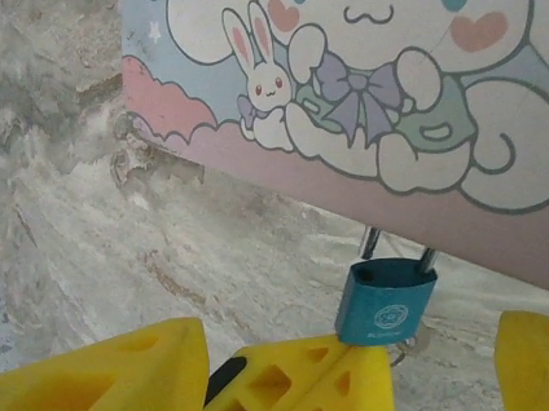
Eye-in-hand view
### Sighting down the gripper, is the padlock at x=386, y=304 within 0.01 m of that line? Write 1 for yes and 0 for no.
0

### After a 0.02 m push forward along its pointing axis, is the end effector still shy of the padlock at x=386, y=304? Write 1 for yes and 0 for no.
1

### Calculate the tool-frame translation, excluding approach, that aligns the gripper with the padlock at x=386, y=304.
right: 0.010 m, then down: 0.020 m

